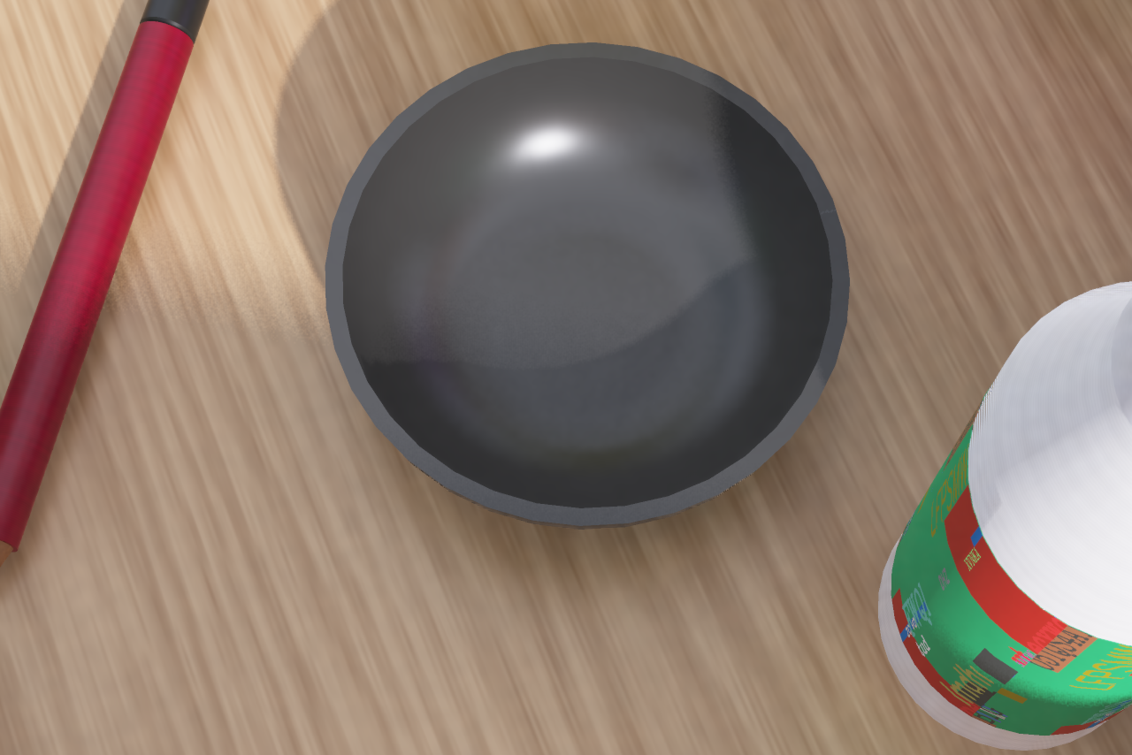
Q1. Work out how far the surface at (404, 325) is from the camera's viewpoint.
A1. 13.9 inches

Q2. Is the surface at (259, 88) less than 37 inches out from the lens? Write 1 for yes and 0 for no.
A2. 1

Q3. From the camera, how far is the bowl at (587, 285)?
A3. 14.2 inches

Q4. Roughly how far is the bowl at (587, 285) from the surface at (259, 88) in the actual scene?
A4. 3.0 inches

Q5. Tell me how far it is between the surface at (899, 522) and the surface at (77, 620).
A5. 5.7 inches

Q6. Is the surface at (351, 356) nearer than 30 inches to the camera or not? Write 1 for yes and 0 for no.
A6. 1

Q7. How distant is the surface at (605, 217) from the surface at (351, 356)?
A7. 2.4 inches

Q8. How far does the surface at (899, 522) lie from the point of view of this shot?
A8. 13.8 inches

